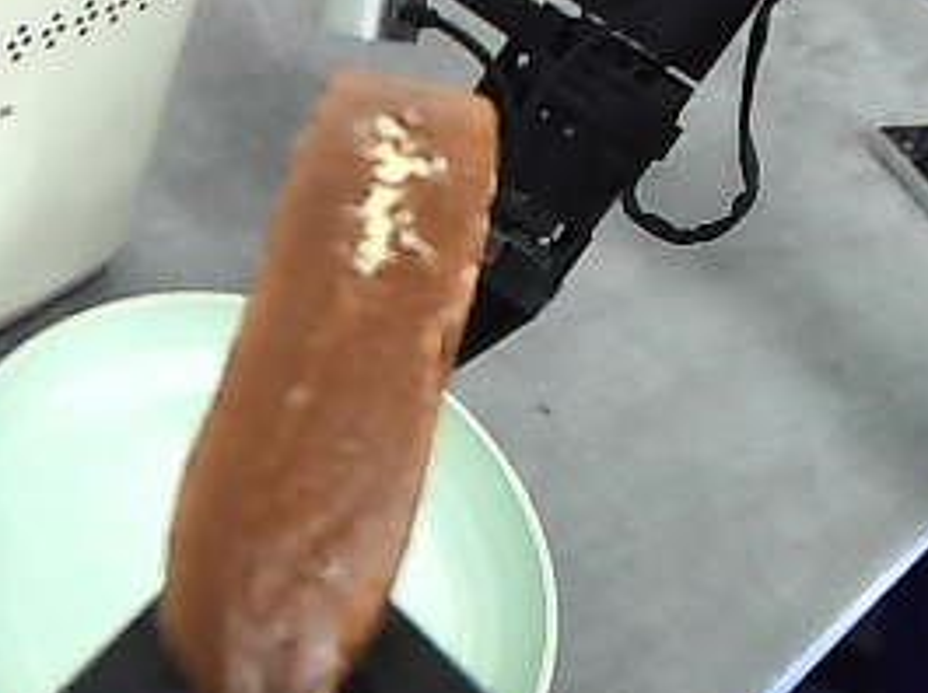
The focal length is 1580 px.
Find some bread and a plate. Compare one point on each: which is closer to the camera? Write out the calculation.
Bread: at (299, 491), depth ≈ 10.8 cm
Plate: at (50, 491), depth ≈ 51.0 cm
Comparison: 10.8 < 51.0
Closer to the camera: bread
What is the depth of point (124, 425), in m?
0.540
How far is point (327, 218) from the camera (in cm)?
11.8
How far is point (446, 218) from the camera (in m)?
0.118
